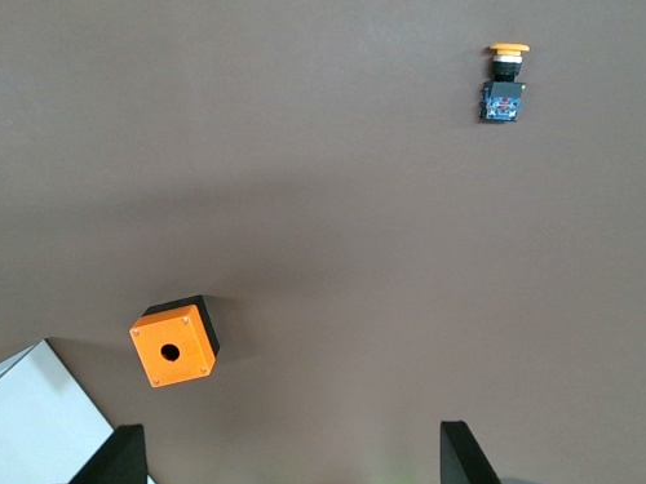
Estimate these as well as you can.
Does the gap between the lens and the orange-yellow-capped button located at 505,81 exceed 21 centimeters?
Yes.

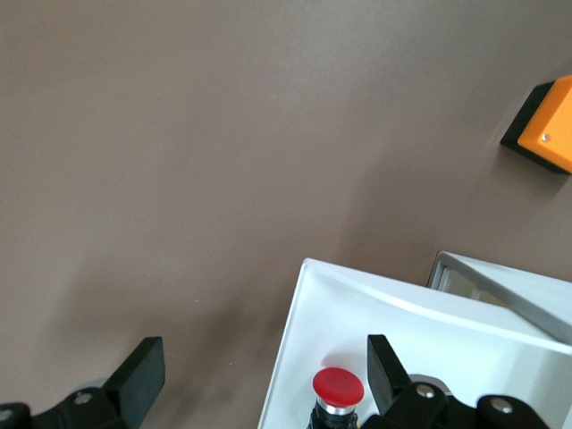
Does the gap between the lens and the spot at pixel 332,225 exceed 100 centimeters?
No.

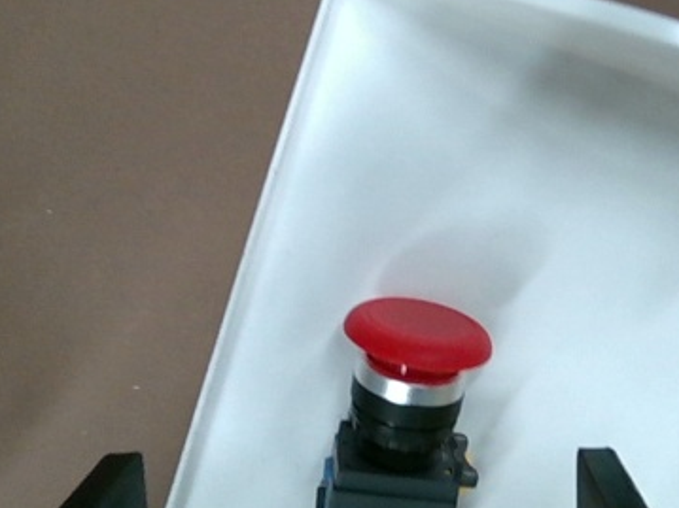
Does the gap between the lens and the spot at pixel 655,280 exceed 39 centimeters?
No.

